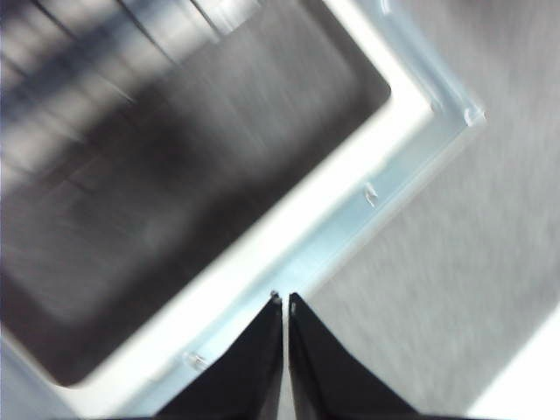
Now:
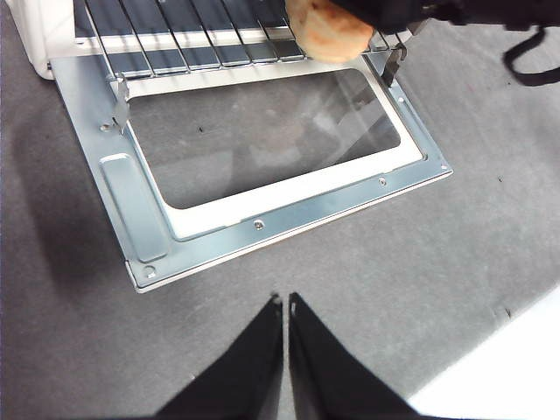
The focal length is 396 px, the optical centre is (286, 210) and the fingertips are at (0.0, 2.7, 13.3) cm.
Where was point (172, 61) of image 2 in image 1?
out of view
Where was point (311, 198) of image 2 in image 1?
[267, 271]
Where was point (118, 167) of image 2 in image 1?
out of view
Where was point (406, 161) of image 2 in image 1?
[403, 133]
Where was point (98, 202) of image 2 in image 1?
out of view
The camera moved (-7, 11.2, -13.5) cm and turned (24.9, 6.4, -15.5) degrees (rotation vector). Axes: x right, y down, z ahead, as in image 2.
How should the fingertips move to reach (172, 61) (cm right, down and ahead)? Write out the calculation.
Match in image 1: out of view, so can't triangulate
Depth by eye ≈ 29.1 cm
Right of the camera = (x - centre x) × depth / focal length = (172 - 286) × 29.1 / 396 = -8.4 cm
Down from the camera = (y - centre y) × depth / focal length = (61 - 210) × 29.1 / 396 = -10.9 cm
From the fingertips = (right, down, depth) - fingertips = (-8.4, -10.9, 29.1) - (0.0, 2.7, 13.3) = (-8.4, -13.6, 15.8) cm
Between the fingers? no
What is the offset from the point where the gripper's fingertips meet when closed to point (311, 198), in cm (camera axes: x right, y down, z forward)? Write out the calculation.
Match in image 1: (267, 271)
Lens distortion: small
Without the rotation = (267, 271) rotated by (-24.9, -6.4, 15.5) degrees = (169, 458)
Parallax in y = 458 - 198 = 260 px
Pixels from centre = 458 - 210 = 248 px
Depth = (focal length × move down - pixels from centre × move ahead) / parallax = (396 × 11.2 - 248 × (-13.5)) / 260 = (4435.2 - (-3348)) / 260 = 7783.2 / 260 = 29.9 cm
Right of the camera = (x - centre x) × depth / focal length = (311 - 286) × 29.9 / 396 = 1.9 cm
Down from the camera = (y - centre y) × depth / focal length = (198 - 210) × 29.9 / 396 = -0.9 cm
From the fingertips = (right, down, depth) - fingertips = (1.9, -0.9, 29.9) - (0.0, 2.7, 13.3) = (1.9, -3.6, 16.6) cm
Between the fingers? no
